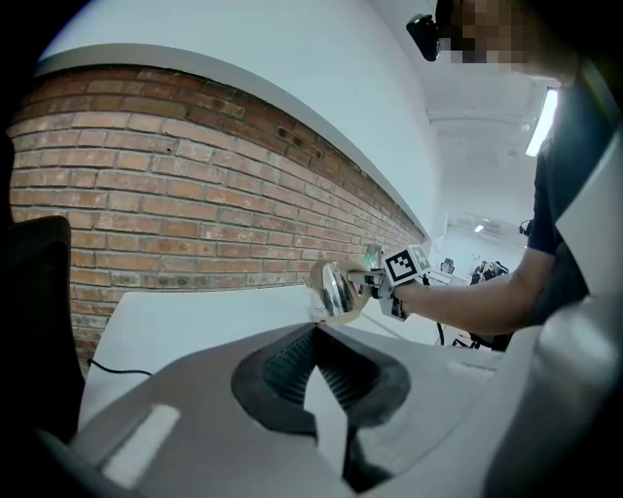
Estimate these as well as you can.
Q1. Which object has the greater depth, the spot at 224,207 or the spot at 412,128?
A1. That's the spot at 412,128.

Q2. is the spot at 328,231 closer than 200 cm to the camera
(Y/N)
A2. Y.

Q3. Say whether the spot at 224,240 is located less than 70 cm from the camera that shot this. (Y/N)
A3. Y.

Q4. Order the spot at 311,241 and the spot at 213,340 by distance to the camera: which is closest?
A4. The spot at 213,340 is closest.

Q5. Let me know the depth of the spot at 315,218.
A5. The camera is 70.0 cm from the spot at 315,218.

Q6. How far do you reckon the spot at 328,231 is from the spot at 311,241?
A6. I'd say 12.6 cm.

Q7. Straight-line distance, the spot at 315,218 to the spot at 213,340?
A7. Best guess: 61.5 cm.

